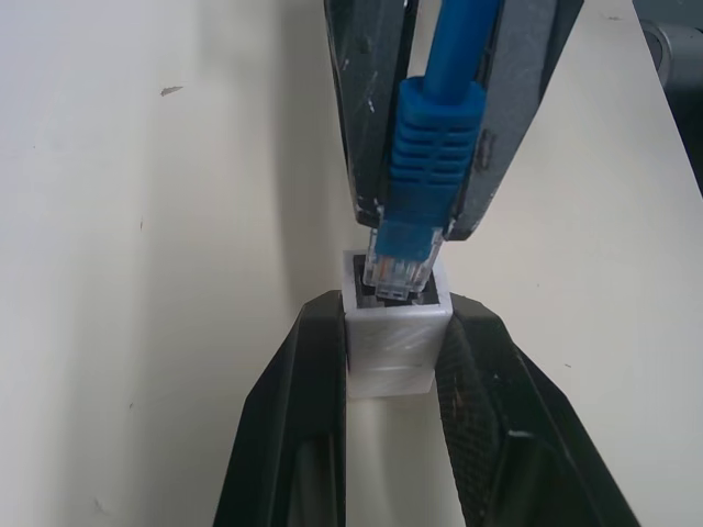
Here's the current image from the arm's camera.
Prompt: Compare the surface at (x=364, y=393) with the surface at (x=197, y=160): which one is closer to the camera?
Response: surface at (x=364, y=393)

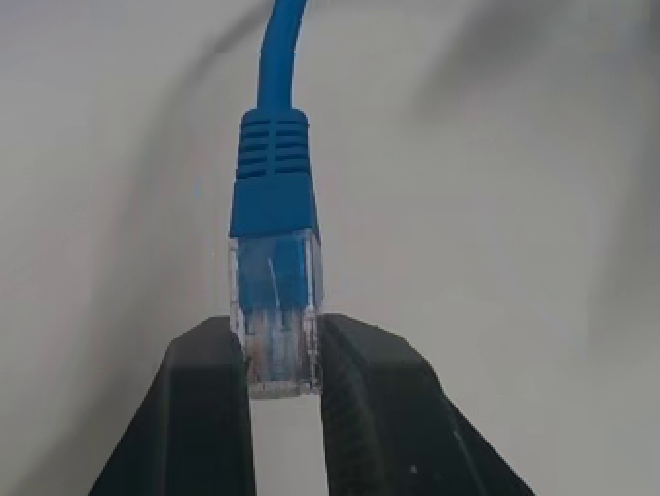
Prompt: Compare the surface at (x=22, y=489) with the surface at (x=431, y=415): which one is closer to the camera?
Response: surface at (x=431, y=415)

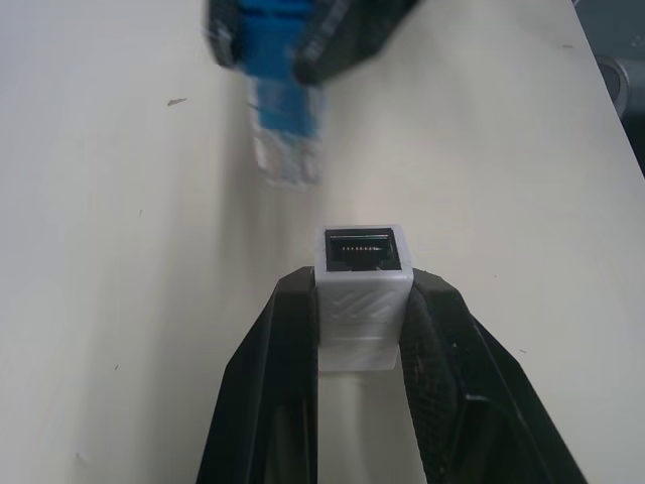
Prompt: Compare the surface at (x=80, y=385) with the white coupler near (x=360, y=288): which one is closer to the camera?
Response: white coupler near (x=360, y=288)

